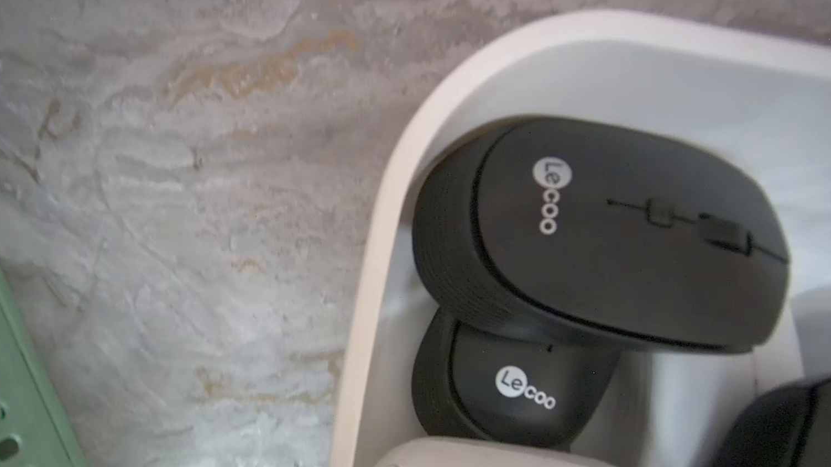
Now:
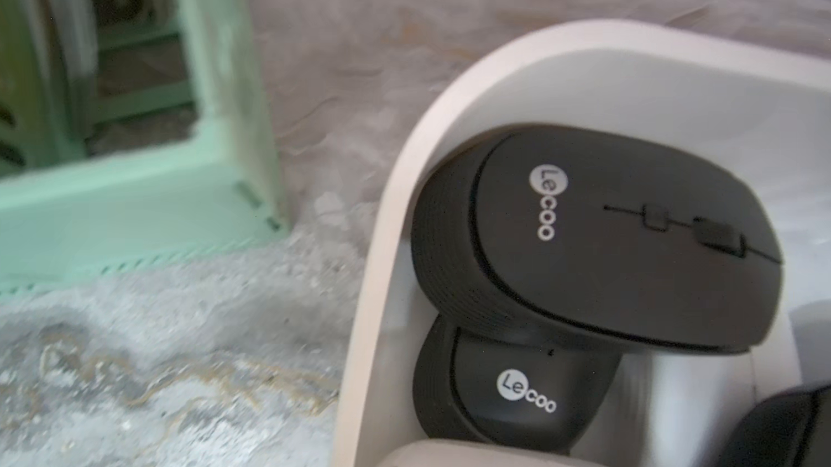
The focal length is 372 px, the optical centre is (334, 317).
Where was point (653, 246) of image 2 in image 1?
moved
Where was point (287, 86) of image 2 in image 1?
[111, 458]
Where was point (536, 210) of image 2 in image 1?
moved
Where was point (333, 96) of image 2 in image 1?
[156, 459]
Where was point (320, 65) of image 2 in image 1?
[138, 433]
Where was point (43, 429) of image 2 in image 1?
out of view
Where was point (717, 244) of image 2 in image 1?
moved
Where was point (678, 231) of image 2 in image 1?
moved
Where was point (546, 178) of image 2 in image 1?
moved
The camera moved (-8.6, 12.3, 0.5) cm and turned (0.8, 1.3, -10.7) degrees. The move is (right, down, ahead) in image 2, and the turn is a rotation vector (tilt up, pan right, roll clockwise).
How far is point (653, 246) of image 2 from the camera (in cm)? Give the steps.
Match in image 1: it moved, so can't triangulate
Depth ≈ 9.5 cm
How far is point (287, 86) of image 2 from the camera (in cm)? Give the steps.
Match in image 1: (111, 458)
Lens distortion: small, but non-square pixels can throw off triangulation
Depth ≈ 14.6 cm
